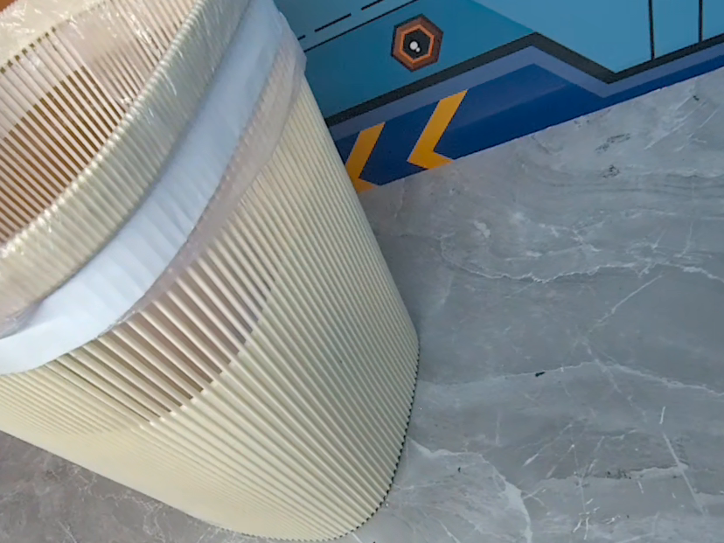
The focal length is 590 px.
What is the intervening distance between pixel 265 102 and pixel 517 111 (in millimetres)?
365

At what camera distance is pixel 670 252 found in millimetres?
438

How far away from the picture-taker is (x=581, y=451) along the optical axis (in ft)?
1.225

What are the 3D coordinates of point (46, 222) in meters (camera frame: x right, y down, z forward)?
(-0.099, -0.013, 0.188)

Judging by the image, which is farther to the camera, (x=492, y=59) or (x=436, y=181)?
(x=436, y=181)

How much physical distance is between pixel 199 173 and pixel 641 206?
369 millimetres

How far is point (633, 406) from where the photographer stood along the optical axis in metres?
0.378

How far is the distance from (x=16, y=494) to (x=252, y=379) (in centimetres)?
46.1

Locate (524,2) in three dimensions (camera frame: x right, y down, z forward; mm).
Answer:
(134, -204, 521)

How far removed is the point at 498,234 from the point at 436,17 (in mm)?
180

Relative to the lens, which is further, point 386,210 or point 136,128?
point 386,210

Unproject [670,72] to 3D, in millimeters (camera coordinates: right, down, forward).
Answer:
(276, -163, 558)

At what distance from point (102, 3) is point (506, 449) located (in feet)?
1.215

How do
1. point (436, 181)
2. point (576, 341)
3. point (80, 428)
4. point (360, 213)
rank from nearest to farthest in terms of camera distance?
1. point (80, 428)
2. point (360, 213)
3. point (576, 341)
4. point (436, 181)

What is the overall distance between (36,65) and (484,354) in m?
0.363

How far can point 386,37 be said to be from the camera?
0.547m

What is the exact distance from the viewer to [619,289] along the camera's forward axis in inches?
17.15

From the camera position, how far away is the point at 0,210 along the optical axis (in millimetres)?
398

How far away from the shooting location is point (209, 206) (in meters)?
0.240

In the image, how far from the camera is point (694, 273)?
1.374ft

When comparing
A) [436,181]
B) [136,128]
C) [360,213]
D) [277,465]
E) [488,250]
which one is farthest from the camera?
[436,181]

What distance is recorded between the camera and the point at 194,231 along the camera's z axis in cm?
23.3

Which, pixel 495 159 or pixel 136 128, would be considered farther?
pixel 495 159
